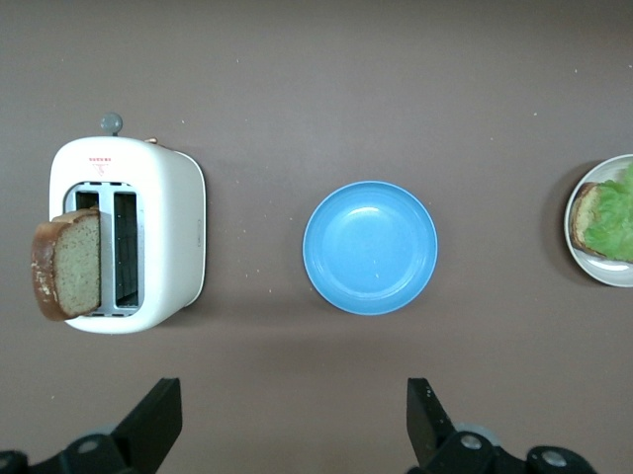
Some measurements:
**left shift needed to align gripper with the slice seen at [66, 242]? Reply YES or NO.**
YES

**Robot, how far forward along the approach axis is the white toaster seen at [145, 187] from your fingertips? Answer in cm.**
26.2 cm

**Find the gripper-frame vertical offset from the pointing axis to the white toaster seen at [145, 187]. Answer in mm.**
99 mm up

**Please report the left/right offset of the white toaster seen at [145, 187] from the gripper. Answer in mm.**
180 mm to the left

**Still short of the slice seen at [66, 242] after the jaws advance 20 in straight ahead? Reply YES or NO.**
NO

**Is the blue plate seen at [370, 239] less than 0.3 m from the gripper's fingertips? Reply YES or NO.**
NO

